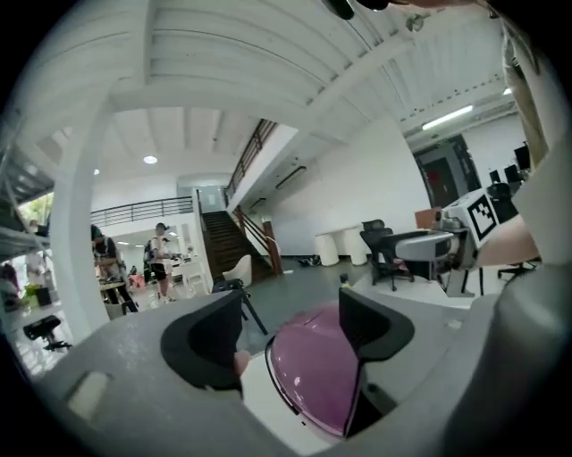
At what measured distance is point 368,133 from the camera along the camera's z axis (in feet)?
6.574

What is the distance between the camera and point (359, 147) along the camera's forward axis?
2.217m

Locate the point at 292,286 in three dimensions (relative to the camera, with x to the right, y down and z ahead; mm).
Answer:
(85, 1067, 2172)

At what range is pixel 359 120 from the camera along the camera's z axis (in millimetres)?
1916

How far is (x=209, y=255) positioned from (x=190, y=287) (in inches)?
35.51

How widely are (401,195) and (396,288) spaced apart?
1.489 meters

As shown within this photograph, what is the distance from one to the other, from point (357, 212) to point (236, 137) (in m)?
5.951

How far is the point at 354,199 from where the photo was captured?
2549 mm

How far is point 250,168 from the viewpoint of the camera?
328.2cm

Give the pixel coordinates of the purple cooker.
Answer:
[317,376]

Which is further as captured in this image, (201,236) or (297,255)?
(297,255)

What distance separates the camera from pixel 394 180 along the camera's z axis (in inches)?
73.62

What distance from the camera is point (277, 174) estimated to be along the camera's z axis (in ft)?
11.695

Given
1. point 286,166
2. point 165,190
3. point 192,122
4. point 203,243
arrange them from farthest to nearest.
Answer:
point 165,190 > point 192,122 > point 286,166 > point 203,243

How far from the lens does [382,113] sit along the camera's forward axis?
65.82 inches

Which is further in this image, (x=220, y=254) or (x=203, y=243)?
(x=220, y=254)

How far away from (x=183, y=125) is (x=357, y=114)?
5.798 meters

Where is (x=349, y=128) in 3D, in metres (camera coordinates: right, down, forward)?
(1.194, -1.877, 2.159)
